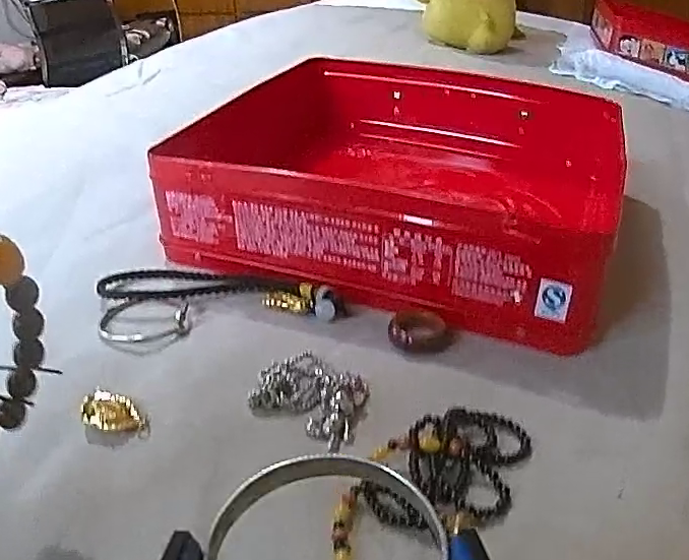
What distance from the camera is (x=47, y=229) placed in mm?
399

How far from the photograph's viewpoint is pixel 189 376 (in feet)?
0.90

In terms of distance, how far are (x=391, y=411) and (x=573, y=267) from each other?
102 millimetres

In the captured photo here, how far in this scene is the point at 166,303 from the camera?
32.2 cm

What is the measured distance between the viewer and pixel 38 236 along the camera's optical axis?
1.284ft

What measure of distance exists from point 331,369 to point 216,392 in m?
0.05

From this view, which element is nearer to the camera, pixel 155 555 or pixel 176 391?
pixel 155 555

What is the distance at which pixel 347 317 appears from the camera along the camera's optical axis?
0.31 metres

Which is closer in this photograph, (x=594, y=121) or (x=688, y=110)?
(x=594, y=121)

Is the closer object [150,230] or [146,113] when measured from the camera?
[150,230]

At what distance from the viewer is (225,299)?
1.062 ft

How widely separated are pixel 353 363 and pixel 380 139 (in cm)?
27.6

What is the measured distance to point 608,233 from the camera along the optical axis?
9.90 inches

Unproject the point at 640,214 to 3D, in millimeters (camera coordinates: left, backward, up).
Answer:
(-211, -412, 54)

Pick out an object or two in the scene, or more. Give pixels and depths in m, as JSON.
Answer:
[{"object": "gold pendant", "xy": [111, 412], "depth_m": 0.247}]

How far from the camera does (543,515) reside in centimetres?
20.8

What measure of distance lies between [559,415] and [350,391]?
0.297 ft

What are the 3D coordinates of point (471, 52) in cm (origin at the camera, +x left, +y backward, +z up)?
(-17.2, -81.0, 31.8)
